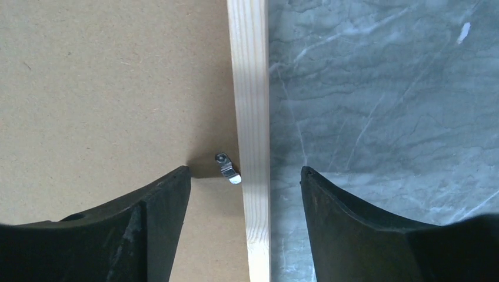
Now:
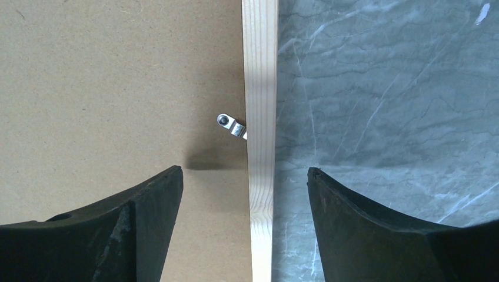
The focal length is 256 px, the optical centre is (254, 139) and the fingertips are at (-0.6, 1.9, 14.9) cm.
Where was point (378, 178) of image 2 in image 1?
[371, 194]
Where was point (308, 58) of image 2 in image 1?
[293, 81]
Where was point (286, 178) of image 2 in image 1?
[279, 196]
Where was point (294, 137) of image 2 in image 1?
[285, 157]
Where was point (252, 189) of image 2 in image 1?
[246, 199]
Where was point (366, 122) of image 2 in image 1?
[355, 140]
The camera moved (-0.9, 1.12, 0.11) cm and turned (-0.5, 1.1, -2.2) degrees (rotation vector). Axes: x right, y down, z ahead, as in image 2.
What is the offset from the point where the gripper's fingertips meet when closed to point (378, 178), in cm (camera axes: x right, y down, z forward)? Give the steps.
Same point in image 1: (371, 194)
Lens distortion: small
Without the rotation = (371, 194) rotated by (0.5, -1.1, 2.2) degrees = (363, 196)
Parallax in y = 196 - 178 = 18 px
Pixels from centre = 196 - 139 = 57 px
Depth = (focal length × move down - pixels from centre × move ahead) / parallax = (256 × 1.12 - 57 × 0.11) / 18 = (286.72 - 6.27) / 18 = 280.45 / 18 = 15.6 cm
Right of the camera = (x - centre x) × depth / focal length = (378 - 254) × 15.6 / 256 = 7.6 cm
Down from the camera = (y - centre y) × depth / focal length = (178 - 139) × 15.6 / 256 = 2.4 cm
From the fingertips = (right, down, depth) - fingertips = (7.6, 2.4, 15.6) - (-0.6, 1.9, 14.9) = (8.2, 0.5, 0.7) cm
Between the fingers? no
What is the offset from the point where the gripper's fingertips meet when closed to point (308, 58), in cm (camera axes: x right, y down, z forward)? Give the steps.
Same point in image 1: (293, 81)
Lens distortion: small
Without the rotation = (293, 81) rotated by (0.5, -1.1, 2.2) degrees = (290, 80)
Parallax in y = 80 - 58 = 22 px
Pixels from centre = 80 - 139 = -59 px
Depth = (focal length × move down - pixels from centre × move ahead) / parallax = (256 × 1.12 - (-59) × 0.11) / 22 = (286.72 - (-6.49)) / 22 = 293.21 / 22 = 13.3 cm
Right of the camera = (x - centre x) × depth / focal length = (308 - 254) × 13.3 / 256 = 2.8 cm
Down from the camera = (y - centre y) × depth / focal length = (58 - 139) × 13.3 / 256 = -4.2 cm
From the fingertips = (right, down, depth) - fingertips = (2.8, -4.2, 13.3) - (-0.6, 1.9, 14.9) = (3.4, -6.1, -1.6) cm
Between the fingers? no
